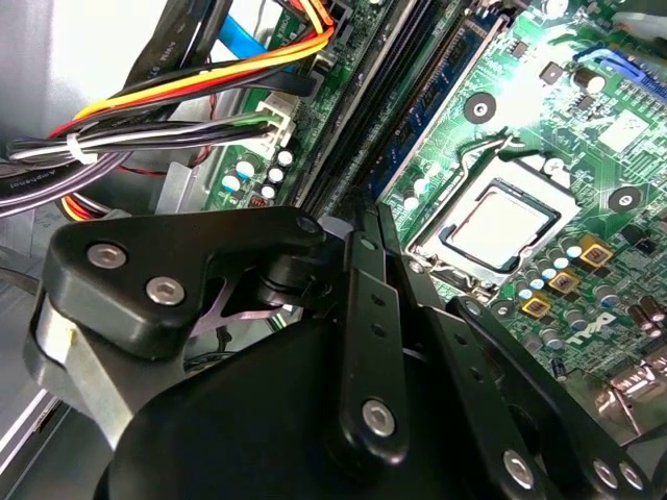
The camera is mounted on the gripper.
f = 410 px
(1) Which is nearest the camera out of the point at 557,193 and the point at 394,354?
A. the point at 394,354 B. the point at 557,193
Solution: A.
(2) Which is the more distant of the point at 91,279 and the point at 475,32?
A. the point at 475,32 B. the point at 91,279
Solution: A.
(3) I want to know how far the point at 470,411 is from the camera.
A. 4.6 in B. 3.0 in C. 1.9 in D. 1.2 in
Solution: B.
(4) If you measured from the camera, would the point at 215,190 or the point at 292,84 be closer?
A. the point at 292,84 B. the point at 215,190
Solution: A.
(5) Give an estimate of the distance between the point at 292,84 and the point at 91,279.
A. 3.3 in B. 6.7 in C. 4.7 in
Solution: A.
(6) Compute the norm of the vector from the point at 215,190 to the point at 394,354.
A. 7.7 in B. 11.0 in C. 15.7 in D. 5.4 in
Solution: D.
